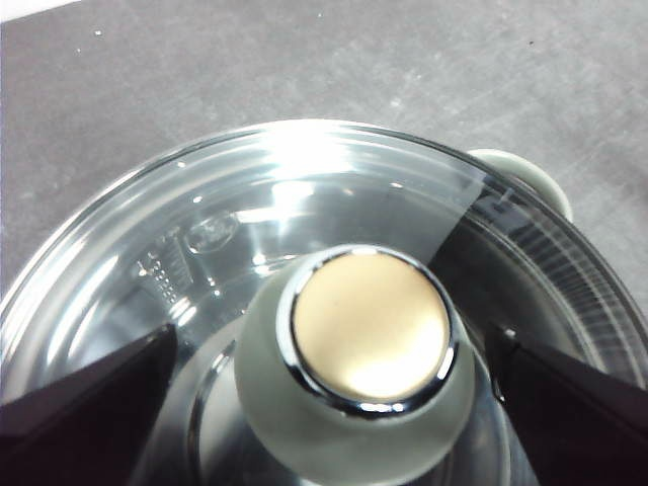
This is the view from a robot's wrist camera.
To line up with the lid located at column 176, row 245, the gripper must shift left.
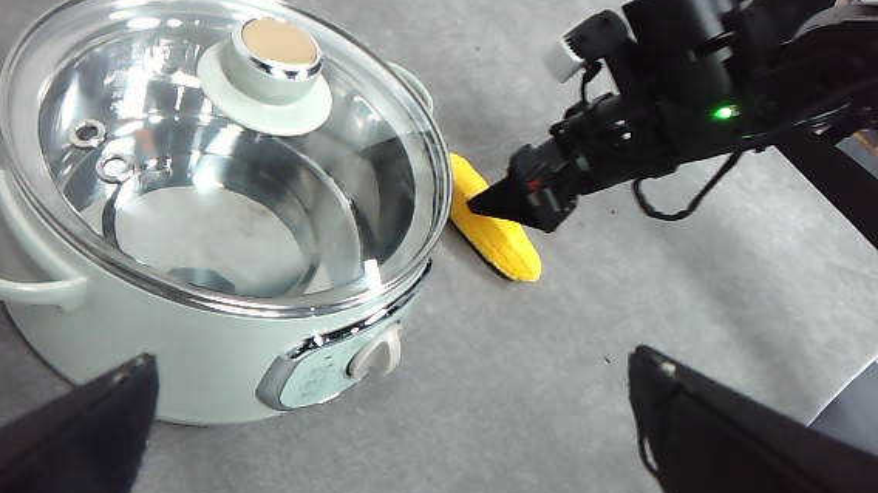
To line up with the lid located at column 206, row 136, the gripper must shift left.
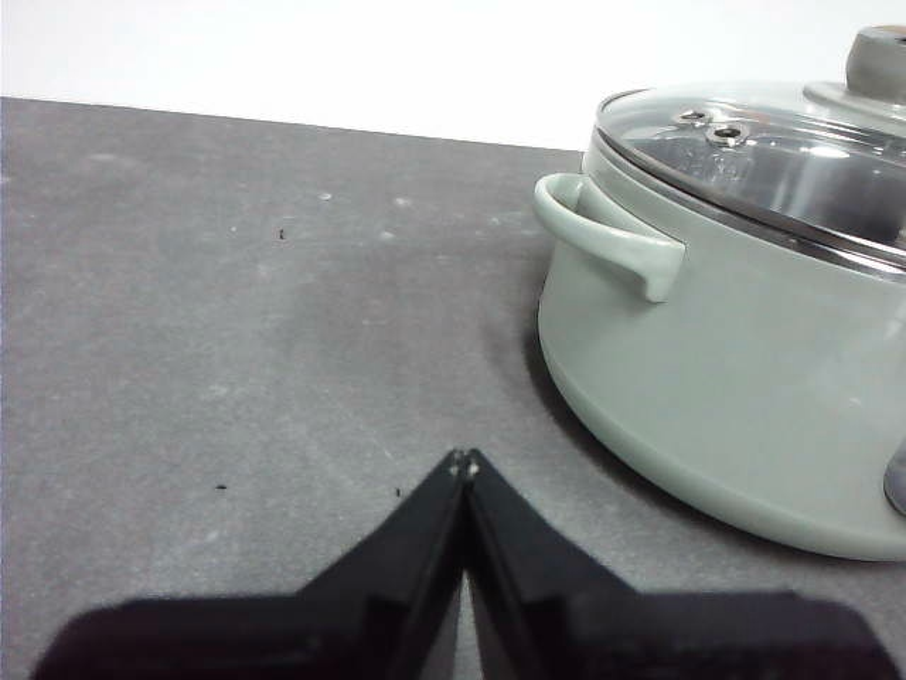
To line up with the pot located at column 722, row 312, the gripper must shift right.
